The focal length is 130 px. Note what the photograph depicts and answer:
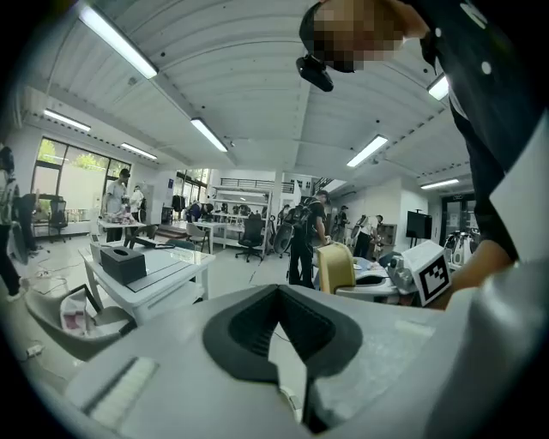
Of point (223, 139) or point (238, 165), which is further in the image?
point (238, 165)

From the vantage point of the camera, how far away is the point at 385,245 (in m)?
3.155

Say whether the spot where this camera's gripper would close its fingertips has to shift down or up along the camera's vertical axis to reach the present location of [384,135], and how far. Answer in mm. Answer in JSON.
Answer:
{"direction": "up", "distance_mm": 1654}

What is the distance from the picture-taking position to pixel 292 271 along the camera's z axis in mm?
1859

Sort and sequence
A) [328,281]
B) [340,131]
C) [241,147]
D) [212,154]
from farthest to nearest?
[212,154], [241,147], [340,131], [328,281]

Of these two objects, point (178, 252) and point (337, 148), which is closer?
point (178, 252)

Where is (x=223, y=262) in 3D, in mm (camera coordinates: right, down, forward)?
(-1106, 884, 2539)

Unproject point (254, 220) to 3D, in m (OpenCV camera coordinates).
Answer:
(-0.564, -0.004, 3.322)

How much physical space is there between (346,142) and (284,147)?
4.654ft

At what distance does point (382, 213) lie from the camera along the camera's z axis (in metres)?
3.562

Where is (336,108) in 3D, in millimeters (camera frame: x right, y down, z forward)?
(926, -1724, 1492)

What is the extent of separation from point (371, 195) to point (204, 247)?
575.1cm

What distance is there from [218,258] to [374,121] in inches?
158.70

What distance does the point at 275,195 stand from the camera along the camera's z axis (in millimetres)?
3883

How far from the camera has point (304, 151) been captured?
2985mm

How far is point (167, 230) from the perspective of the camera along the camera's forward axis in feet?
12.358

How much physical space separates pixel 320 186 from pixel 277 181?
198.5 cm

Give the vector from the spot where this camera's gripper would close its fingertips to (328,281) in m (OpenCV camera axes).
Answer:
(0.082, 0.050, 0.089)

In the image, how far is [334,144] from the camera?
8.084 ft

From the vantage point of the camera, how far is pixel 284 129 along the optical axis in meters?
2.236

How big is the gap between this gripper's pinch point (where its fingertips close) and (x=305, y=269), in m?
1.891

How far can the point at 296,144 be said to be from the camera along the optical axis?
250.0 centimetres

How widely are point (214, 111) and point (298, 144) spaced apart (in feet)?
5.802

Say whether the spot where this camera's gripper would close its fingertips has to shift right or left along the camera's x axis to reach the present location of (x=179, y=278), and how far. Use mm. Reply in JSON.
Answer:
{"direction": "left", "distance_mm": 437}

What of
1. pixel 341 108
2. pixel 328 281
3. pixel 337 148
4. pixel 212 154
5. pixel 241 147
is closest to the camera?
pixel 328 281

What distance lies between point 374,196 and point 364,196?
43.5 cm

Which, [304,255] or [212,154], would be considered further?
[212,154]
